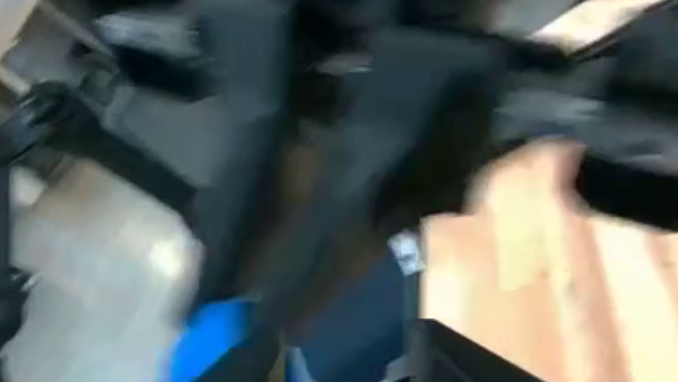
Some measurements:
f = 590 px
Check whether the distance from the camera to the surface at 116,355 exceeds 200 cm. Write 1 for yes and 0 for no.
1
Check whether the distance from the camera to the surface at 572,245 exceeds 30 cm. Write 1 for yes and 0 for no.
1
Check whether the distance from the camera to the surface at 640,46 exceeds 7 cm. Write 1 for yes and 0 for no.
1
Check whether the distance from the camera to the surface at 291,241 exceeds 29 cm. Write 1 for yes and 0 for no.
0
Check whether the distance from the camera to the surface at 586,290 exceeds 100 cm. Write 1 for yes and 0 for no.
0
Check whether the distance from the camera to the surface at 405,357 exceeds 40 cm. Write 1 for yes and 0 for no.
1
